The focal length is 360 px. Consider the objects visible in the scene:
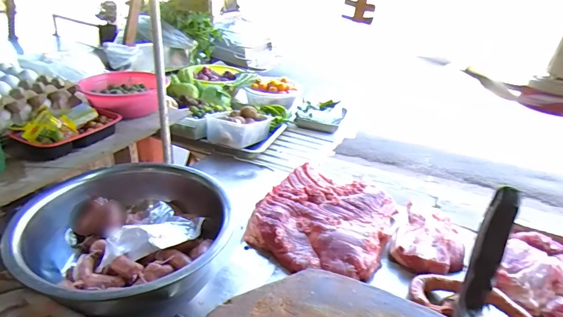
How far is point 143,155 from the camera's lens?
1598 mm

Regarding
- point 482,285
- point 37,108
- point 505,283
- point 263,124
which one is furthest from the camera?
point 263,124

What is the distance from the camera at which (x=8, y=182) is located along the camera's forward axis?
2.337 feet

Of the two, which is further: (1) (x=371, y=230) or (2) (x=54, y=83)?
(2) (x=54, y=83)

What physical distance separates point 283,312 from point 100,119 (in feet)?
2.128

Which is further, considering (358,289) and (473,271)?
(358,289)

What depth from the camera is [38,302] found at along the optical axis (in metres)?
0.560

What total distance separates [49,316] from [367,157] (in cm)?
254.3

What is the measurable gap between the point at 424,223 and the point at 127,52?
3.921 feet

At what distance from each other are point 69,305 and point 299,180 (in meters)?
0.577

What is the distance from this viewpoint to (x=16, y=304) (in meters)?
0.562

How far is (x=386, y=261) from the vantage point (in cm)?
78.7

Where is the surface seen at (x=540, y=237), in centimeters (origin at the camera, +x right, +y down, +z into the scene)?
(58.2, 17.7, 80.5)

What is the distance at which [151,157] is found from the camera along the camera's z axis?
5.418ft

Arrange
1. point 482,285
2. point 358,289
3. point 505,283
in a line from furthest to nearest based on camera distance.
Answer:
point 505,283 → point 358,289 → point 482,285

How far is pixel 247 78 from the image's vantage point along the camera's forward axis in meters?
1.517

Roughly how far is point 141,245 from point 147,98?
0.518m

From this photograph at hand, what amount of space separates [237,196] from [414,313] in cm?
58.8

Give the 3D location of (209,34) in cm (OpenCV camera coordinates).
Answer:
(-31.8, -54.2, 157.2)

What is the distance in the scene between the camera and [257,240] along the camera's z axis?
78.4 cm

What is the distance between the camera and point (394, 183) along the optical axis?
8.540ft

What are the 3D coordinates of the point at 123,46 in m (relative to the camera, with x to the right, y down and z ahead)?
(-0.595, -0.420, 1.348)

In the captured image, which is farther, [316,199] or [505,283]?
[316,199]
